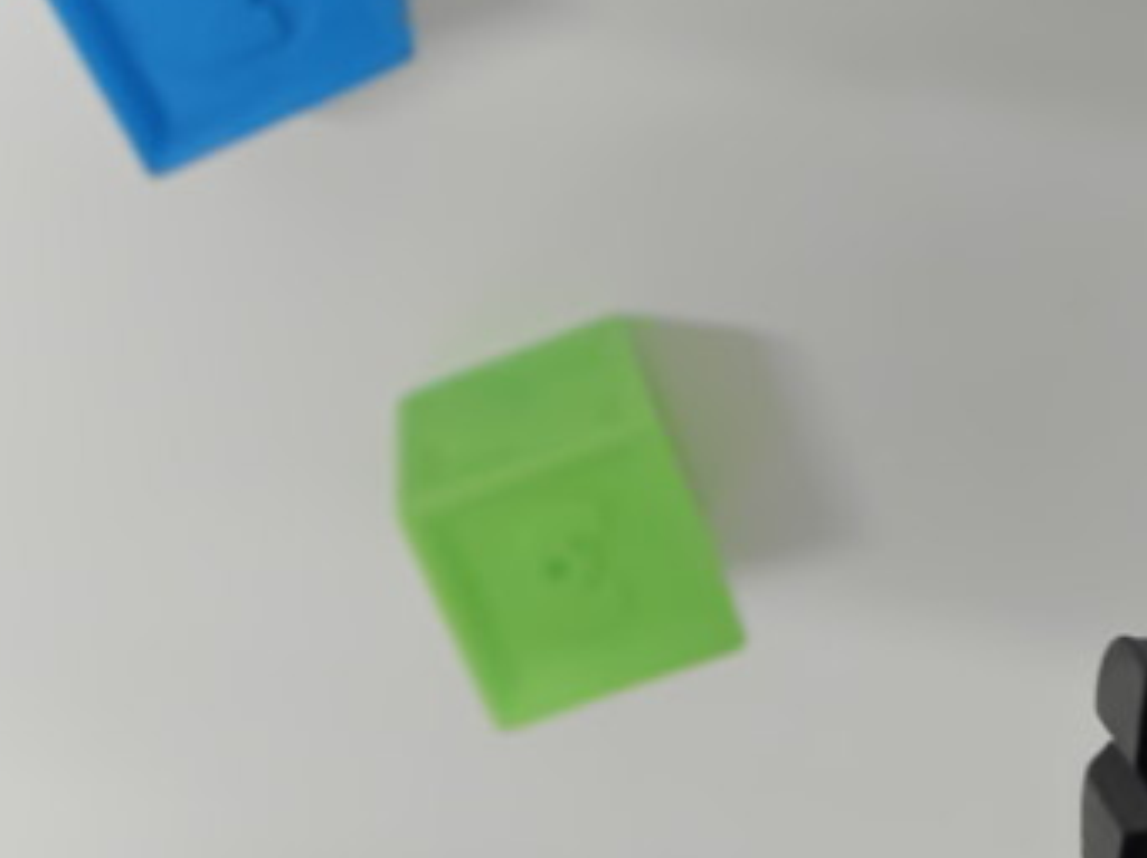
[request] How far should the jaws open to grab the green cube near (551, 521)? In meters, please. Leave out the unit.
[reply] 0.053
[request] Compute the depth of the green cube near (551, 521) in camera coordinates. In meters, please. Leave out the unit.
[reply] 0.330
